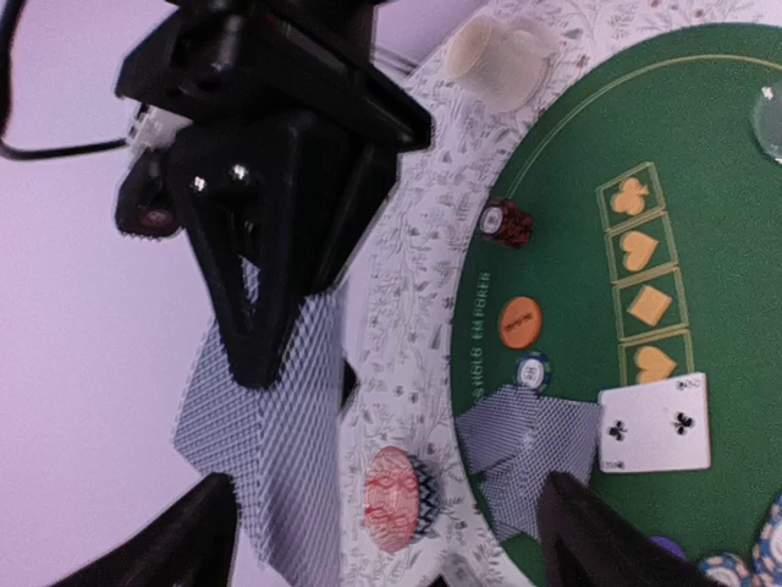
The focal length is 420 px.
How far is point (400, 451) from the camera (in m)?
0.41
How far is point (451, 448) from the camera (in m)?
0.42
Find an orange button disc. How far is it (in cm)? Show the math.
Location: (522, 317)
Endpoints: (521, 297), (521, 349)
Span in pixels = 349 - 297 = 52 px
True span ≈ 4.8 cm
Distance from the camera = focal length * true span / span in pixels = 420 * 4.8 / 52 = 38.8 cm
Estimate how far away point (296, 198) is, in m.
0.10
